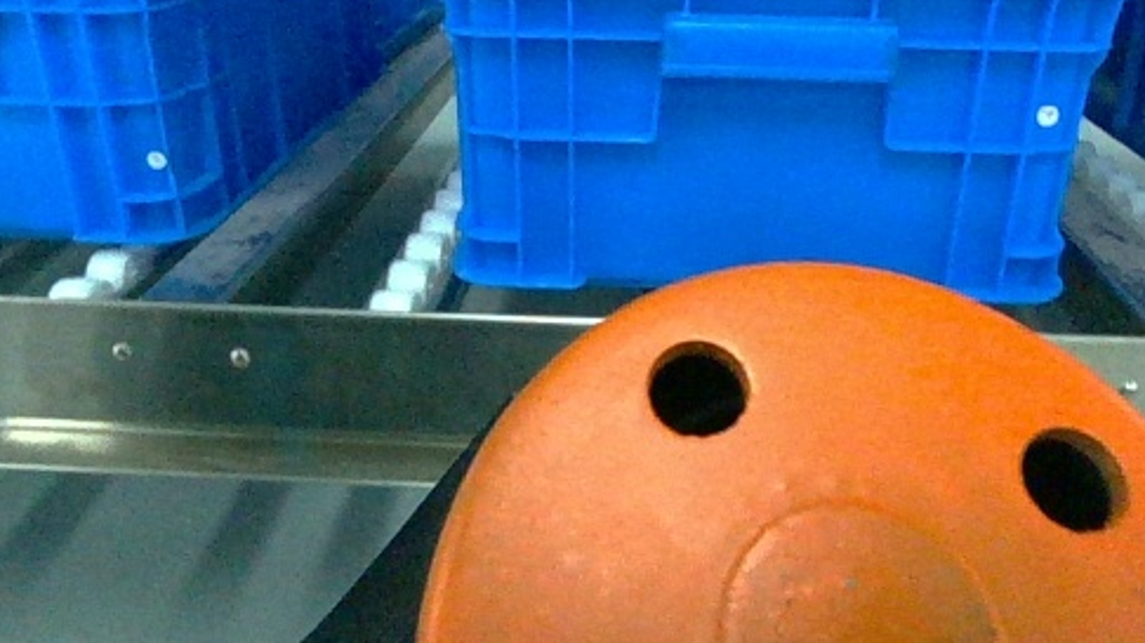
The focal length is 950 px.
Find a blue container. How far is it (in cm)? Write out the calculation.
Position in the image: (707, 83)
Edges: (459, 87), (1083, 105)
Apparent span = sqrt((1083 - 459)^2 + (105 - 87)^2) = 624 px
Actual span ≈ 29.5 cm
Depth = focal length * actual span / apparent span = 950 * 29.5 / 624 = 44.9 cm
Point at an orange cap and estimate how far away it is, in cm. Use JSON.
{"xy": [811, 507], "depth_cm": 7.1}
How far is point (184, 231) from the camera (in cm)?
52.3
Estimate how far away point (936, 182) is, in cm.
45.9
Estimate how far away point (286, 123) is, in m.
0.653
